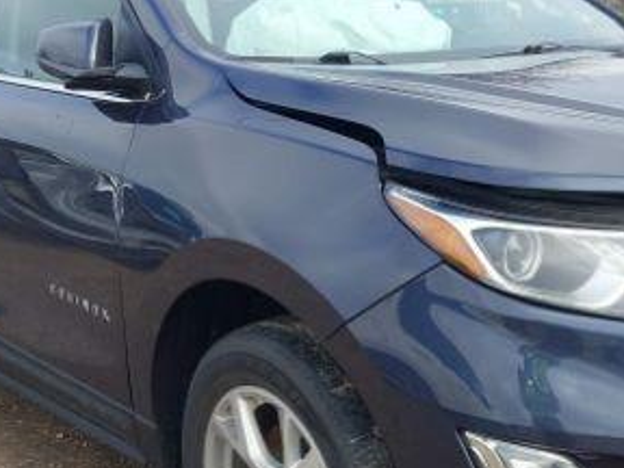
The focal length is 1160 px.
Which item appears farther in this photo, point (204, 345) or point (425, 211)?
point (204, 345)

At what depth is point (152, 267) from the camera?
267cm

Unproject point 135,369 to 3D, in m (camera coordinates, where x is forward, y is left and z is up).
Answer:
(2.85, 0.42, -0.33)

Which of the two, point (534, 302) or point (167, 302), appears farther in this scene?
point (167, 302)

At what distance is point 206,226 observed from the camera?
249cm

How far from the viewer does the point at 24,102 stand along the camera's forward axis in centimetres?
329

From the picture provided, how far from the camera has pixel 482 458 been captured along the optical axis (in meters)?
1.97

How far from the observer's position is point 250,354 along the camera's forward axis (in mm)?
2416

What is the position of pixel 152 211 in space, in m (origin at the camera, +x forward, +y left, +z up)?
(2.67, 0.36, 0.05)

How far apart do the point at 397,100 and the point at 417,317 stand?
45 cm

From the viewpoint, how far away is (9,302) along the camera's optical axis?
3445mm

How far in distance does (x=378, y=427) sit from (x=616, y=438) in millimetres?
467

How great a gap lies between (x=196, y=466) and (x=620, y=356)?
1.17 meters

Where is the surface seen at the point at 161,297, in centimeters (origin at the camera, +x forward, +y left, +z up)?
(267, 34, -15)

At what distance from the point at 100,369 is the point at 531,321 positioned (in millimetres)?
1440

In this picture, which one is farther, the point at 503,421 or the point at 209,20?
the point at 209,20

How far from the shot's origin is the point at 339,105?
2.31 meters

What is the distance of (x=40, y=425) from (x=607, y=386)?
283 cm

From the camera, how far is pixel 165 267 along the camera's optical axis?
2.63 m

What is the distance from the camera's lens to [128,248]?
9.06 feet

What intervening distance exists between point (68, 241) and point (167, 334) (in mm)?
462
